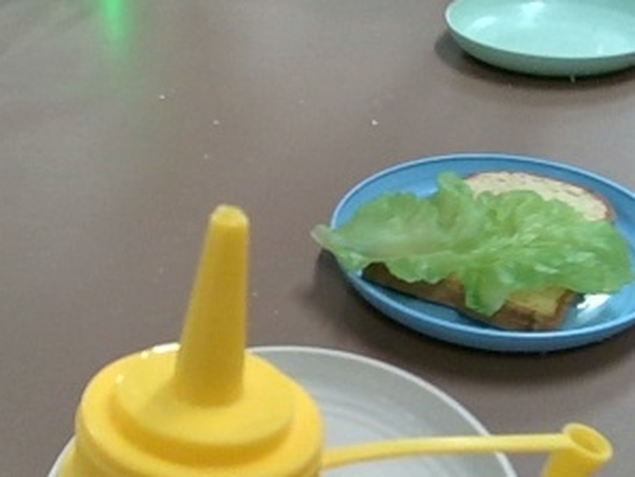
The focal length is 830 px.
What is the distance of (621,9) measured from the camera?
87.1 centimetres

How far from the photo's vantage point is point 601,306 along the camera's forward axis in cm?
46.5

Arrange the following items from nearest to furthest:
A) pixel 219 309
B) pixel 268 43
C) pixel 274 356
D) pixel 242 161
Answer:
pixel 219 309, pixel 274 356, pixel 242 161, pixel 268 43

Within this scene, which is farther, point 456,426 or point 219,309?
point 456,426

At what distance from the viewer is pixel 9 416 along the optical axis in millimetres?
405

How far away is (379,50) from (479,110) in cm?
15.9

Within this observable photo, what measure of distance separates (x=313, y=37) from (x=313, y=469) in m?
0.78

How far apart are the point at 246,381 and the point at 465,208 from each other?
373 millimetres

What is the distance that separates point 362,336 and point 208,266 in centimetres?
35.2

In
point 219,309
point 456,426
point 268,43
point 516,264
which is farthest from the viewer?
point 268,43

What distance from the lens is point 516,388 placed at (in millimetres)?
431

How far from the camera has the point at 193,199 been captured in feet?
1.95

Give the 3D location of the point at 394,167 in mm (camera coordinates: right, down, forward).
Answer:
(50, -46, 577)

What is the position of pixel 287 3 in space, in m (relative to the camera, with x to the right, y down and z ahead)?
(-0.036, -0.260, 0.967)

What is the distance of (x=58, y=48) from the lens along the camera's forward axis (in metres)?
0.86

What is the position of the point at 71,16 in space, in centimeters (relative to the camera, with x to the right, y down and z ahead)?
(-27.8, -24.9, 94.4)

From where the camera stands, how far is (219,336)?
0.12 meters

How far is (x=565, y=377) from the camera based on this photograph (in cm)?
44.0

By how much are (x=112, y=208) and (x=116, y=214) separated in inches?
0.44

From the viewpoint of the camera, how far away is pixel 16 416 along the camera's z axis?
15.96 inches

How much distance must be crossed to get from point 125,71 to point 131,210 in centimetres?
26.4

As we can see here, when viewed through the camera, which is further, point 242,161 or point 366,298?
point 242,161

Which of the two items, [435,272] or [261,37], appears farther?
[261,37]
